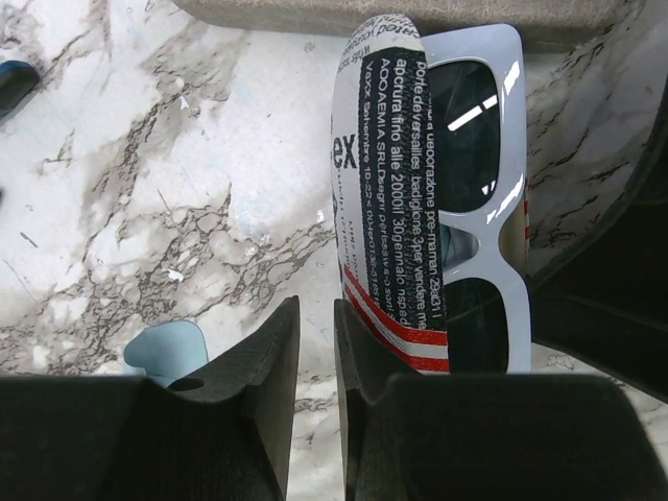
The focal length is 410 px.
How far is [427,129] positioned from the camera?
0.361ft

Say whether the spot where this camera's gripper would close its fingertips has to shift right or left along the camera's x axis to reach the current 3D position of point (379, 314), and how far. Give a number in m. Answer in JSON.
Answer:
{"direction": "right", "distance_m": 0.019}

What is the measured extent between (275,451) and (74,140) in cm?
19.6

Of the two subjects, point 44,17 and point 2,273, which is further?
point 2,273

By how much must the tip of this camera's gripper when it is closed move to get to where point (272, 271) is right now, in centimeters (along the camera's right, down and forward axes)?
(-2.5, -1.1, 5.4)

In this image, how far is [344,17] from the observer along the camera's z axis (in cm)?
14.1

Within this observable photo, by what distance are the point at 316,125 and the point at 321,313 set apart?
0.089m

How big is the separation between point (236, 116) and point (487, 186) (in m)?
0.118

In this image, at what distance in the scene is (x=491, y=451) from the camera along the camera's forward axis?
0.030 meters

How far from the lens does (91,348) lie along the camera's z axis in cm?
23.7

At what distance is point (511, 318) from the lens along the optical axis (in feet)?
0.508

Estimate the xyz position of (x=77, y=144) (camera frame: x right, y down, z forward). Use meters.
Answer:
(-0.135, -0.058, 0.210)

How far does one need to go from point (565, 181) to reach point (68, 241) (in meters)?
0.251

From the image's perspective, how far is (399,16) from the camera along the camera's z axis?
0.119 meters

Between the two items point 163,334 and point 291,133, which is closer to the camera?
point 291,133

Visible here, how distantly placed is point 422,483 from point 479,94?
0.133 m

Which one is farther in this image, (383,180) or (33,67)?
(33,67)

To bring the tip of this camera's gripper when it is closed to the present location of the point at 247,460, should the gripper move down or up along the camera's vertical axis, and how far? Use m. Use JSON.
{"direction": "down", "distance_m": 0.017}

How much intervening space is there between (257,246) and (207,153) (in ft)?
0.166

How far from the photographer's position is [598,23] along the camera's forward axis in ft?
0.413

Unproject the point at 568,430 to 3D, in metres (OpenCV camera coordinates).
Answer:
(0.017, 0.013, 0.031)

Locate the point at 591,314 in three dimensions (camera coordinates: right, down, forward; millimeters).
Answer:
(83, 19, 133)

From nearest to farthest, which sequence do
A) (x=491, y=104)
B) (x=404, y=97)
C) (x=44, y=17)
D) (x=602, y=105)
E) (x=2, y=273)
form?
(x=404, y=97), (x=491, y=104), (x=602, y=105), (x=44, y=17), (x=2, y=273)

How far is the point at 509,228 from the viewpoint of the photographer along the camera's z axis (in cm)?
14.6

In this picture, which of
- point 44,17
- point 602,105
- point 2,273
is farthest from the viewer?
point 2,273

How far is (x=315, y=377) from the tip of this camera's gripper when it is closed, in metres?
0.076

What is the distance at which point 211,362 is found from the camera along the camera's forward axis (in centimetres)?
8.8
